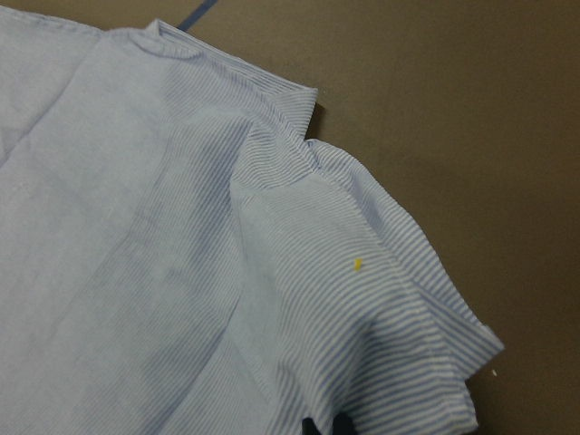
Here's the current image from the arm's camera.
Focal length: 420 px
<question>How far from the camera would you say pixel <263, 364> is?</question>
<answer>Roughly 0.165 metres.</answer>
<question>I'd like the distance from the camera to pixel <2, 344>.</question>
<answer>Roughly 0.304 metres.</answer>
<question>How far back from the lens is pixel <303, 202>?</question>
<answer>Roughly 0.219 metres.</answer>
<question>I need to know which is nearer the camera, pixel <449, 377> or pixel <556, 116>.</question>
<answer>Pixel <449, 377>.</answer>
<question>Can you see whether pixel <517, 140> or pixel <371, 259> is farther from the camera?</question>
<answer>Pixel <517, 140>.</answer>
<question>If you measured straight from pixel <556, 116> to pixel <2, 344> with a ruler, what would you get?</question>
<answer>Roughly 0.406 metres.</answer>
